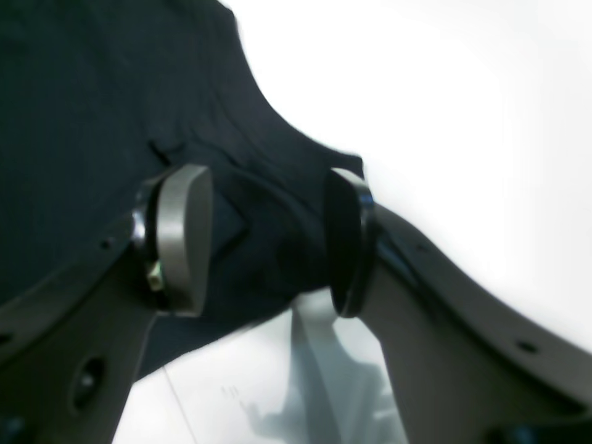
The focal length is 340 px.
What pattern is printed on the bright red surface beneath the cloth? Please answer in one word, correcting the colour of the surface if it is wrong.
White

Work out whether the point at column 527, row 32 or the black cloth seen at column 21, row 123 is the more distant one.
black cloth seen at column 21, row 123

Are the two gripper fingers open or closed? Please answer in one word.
Open

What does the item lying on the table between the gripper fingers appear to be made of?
Fabric

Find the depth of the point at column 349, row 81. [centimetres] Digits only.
22.1

